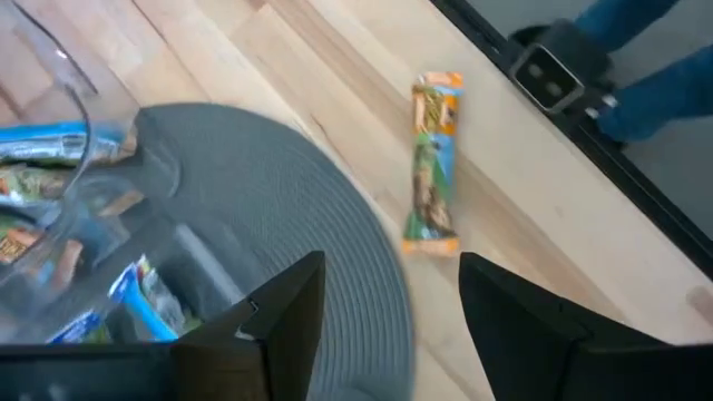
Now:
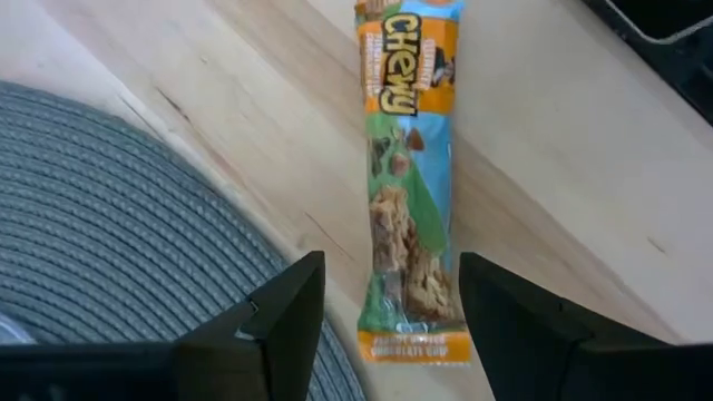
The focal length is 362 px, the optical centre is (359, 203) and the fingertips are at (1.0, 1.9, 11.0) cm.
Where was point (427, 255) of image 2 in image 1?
[439, 199]
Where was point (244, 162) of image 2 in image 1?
[349, 153]
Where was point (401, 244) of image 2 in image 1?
[428, 191]
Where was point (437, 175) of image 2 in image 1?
[446, 161]
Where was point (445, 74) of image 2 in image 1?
[452, 118]
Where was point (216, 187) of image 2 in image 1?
[335, 165]
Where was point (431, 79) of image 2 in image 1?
[445, 120]
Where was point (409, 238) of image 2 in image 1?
[432, 189]
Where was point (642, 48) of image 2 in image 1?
[548, 115]
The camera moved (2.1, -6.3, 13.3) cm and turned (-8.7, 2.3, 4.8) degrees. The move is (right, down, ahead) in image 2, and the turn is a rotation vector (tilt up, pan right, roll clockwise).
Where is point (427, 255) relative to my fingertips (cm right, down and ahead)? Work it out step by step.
Same point in image 1: (439, 199)
Lens distortion: small
Corrected for the turn = (439, 199) rotated by (8.7, -2.3, -4.8) degrees = (422, 138)
Shift in y = 138 - 255 = -117 px
Pixels from centre = 138 - 203 = -65 px
Depth = (focal length * move down - pixels from centre * move ahead) / shift = (362 * (-6.3) - (-65) * 13.3) / (-117) = (-2280.6 - (-864.5)) / (-117) = -1416.1 / (-117) = 12.1 cm
Right of the camera = (x - centre x) * depth / focal length = (427 - 359) * 12.1 / 362 = 2.3 cm
Down from the camera = (y - centre y) * depth / focal length = (255 - 203) * 12.1 / 362 = 1.7 cm
Offset = (right, down, depth) - fingertips = (2.3, 1.7, 12.1) - (1.0, 1.9, 11.0) = (1.3, -0.2, 1.1) cm
Between the fingers? maybe
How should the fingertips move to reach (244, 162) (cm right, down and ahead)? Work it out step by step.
Same point in image 1: (349, 153)
Lens distortion: small
Corrected for the turn = (349, 153) rotated by (8.7, -2.3, -4.8) degrees = (327, 97)
Shift in x = 327 - 244 = 83 px
Pixels from centre = 327 - 359 = -32 px
Depth = (focal length * move right - pixels from centre * move ahead) / shift = (362 * 2.1 - (-32) * 13.3) / 83 = (760.2 - (-425.6)) / 83 = 1185.8 / 83 = 14.3 cm
Right of the camera = (x - centre x) * depth / focal length = (244 - 359) * 14.3 / 362 = -4.5 cm
Down from the camera = (y - centre y) * depth / focal length = (162 - 203) * 14.3 / 362 = -1.6 cm
Offset = (right, down, depth) - fingertips = (-4.5, -1.6, 14.3) - (1.0, 1.9, 11.0) = (-5.5, -3.5, 3.3) cm
Between the fingers? no
